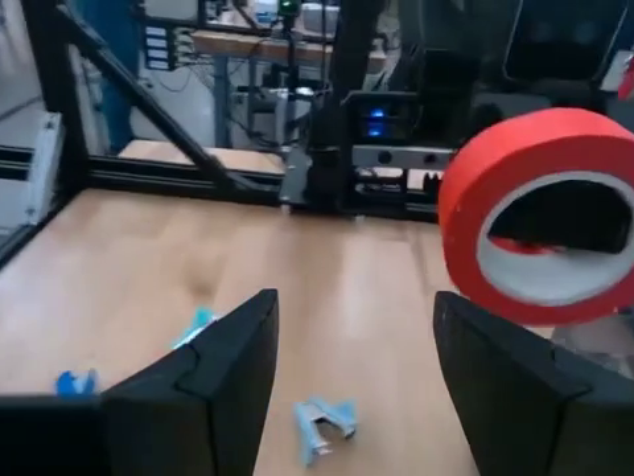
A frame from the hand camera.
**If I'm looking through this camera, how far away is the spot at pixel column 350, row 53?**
Roughly 0.498 m.

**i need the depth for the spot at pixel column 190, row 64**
Roughly 1.878 m.

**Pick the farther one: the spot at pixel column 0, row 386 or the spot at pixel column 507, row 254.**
The spot at pixel column 0, row 386.

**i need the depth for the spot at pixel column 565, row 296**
Roughly 0.129 m.

